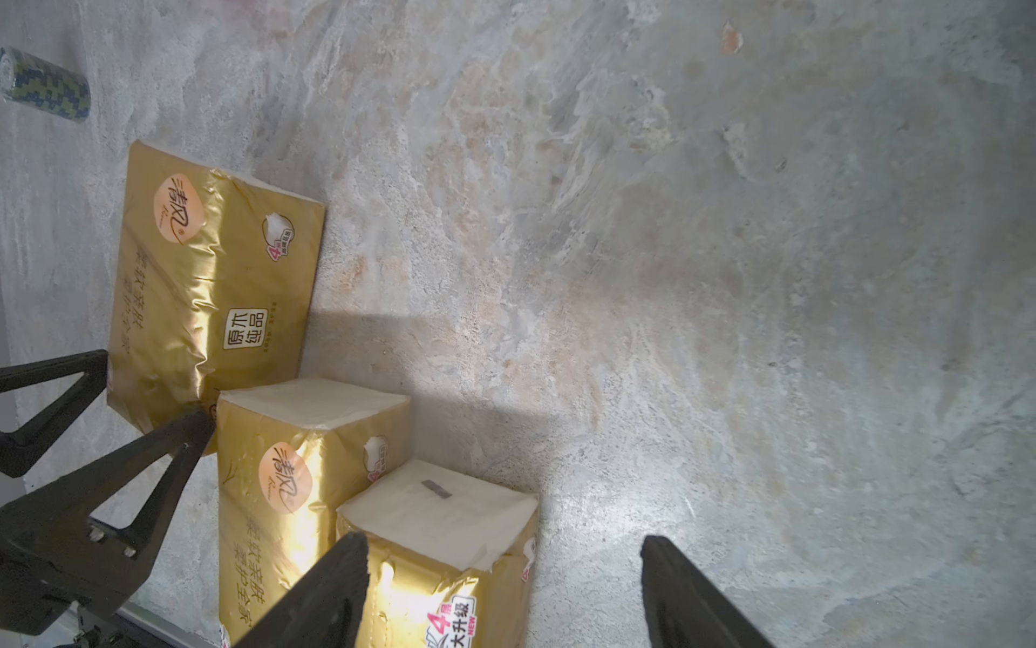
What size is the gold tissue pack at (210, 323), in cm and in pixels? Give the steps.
True size ≈ 12.4 cm
Endpoints: (201, 406), (228, 172)
Size in the image = √((228 − 201)² + (406 − 172)²) = 236 px
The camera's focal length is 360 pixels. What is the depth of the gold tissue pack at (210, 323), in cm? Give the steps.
Distance = focal length × true size ÷ size in the image = 360 × 12.4 ÷ 236 = 18.9 cm
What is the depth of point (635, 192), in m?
0.17
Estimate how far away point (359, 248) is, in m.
0.24
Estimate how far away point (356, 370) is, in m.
0.25
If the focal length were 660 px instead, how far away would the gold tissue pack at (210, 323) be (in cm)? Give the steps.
Distance = focal length × true size ÷ size in the image = 660 × 12.4 ÷ 236 = 34.7 cm
